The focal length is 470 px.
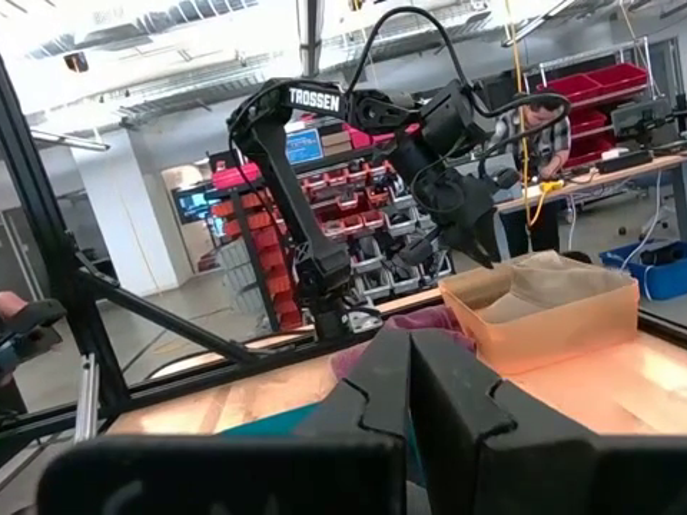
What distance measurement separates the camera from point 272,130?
74.0 centimetres

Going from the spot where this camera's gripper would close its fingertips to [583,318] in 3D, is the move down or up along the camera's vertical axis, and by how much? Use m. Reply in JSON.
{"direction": "down", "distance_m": 0.049}

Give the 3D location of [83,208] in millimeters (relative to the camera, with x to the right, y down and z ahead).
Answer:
(-2761, -525, 5023)

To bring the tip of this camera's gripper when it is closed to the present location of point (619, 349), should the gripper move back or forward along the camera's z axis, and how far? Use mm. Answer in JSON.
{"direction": "forward", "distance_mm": 399}

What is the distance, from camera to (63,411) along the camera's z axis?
0.76m

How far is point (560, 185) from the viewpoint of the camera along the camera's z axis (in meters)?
2.30

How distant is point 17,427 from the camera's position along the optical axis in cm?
74.9

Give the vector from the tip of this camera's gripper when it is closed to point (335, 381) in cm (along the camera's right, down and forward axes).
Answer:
(-2.5, 15.2, 53.3)

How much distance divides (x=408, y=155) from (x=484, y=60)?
15.087 feet

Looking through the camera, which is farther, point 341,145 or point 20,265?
point 20,265

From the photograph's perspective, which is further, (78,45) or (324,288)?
(78,45)

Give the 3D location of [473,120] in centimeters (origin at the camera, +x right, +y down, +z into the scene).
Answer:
(14.8, -15.6, 52.4)

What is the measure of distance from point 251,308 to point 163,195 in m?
2.78

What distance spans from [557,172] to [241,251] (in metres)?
1.92

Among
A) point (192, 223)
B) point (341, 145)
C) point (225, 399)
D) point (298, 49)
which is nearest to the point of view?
point (225, 399)

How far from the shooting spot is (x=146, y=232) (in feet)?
16.69

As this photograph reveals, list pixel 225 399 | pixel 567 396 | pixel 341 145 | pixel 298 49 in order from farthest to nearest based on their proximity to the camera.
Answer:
pixel 298 49
pixel 341 145
pixel 225 399
pixel 567 396

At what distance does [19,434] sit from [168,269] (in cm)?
464.2

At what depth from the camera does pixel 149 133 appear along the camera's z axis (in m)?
4.95

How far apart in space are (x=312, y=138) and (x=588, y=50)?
3646mm

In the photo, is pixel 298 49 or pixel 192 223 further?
pixel 192 223

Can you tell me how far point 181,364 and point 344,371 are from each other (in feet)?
1.31

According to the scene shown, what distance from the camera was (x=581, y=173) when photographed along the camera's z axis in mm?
2505

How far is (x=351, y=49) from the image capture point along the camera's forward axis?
456.5 cm

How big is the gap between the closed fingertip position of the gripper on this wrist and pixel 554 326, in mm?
460

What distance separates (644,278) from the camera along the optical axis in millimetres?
2482

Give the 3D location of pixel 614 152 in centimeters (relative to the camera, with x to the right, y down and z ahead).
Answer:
(157.7, -61.2, 262.2)
